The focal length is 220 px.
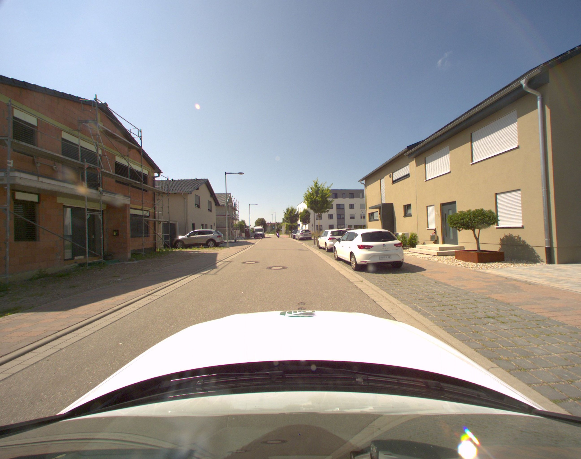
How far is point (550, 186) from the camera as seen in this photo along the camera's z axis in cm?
696

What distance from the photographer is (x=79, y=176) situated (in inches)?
384

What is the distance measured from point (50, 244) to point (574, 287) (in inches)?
624

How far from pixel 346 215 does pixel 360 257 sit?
55.7 m

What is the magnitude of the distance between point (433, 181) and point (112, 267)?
16.4m

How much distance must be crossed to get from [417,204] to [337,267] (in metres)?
8.58

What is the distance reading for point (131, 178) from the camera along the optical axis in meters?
13.4

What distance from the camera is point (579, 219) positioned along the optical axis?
22.9 ft

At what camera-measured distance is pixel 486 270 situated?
21.7ft

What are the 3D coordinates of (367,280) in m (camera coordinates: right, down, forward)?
(2.10, 1.48, 6.27)

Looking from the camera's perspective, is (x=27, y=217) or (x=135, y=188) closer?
(x=27, y=217)

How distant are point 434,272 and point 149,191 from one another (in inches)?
668

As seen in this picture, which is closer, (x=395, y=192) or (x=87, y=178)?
(x=87, y=178)

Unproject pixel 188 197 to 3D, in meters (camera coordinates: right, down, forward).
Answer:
(-10.55, -3.04, 21.61)

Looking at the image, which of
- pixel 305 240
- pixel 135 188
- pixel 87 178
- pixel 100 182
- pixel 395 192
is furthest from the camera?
pixel 305 240

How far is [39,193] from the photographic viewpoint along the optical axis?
7.92 meters

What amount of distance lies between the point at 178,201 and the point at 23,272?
14573 mm

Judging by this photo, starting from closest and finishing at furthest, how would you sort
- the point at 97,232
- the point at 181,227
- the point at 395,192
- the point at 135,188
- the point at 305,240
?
1. the point at 97,232
2. the point at 135,188
3. the point at 395,192
4. the point at 181,227
5. the point at 305,240

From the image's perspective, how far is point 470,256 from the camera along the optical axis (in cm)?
798

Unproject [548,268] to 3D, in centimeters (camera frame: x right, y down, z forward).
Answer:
(735, 116, 628)

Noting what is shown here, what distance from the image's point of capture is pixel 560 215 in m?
6.91

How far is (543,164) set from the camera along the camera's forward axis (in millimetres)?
7061
